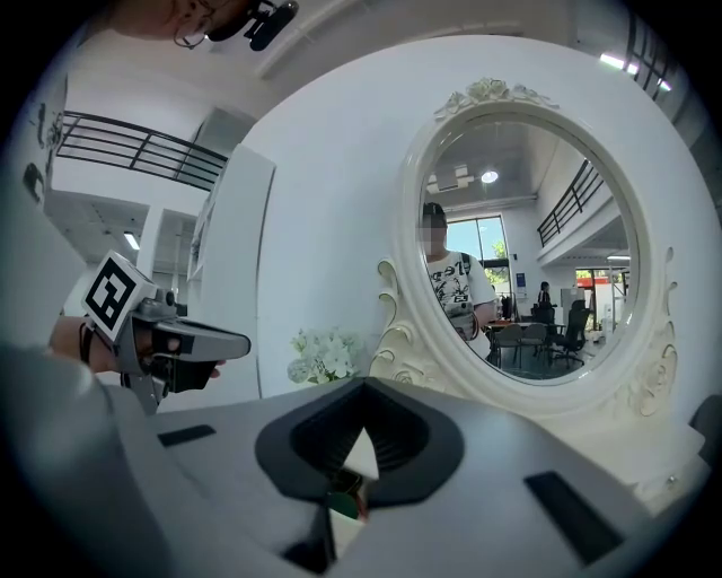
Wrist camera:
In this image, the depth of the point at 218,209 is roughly 57.0 cm.
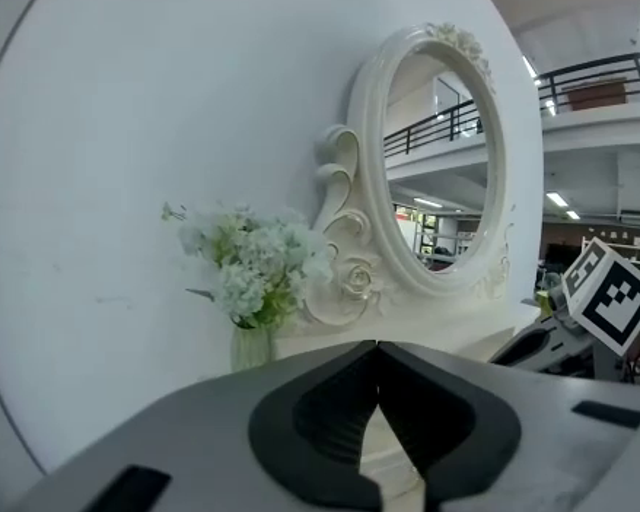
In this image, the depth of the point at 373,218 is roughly 34.0 cm.
